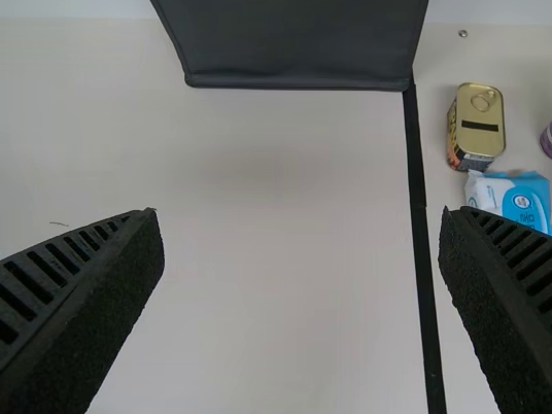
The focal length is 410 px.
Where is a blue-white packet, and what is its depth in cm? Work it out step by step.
Location: (518, 198)
Edges: (468, 176), (550, 206)
Size in pixels = √((550 − 468)² + (206 − 176)²) = 87 px
Real size ≈ 9.0 cm
Depth = focal length × real size ÷ size in pixels = 410 × 9.0 ÷ 87 = 42.4 cm
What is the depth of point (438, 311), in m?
0.42
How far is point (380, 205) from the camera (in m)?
0.47
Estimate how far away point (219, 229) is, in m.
0.46
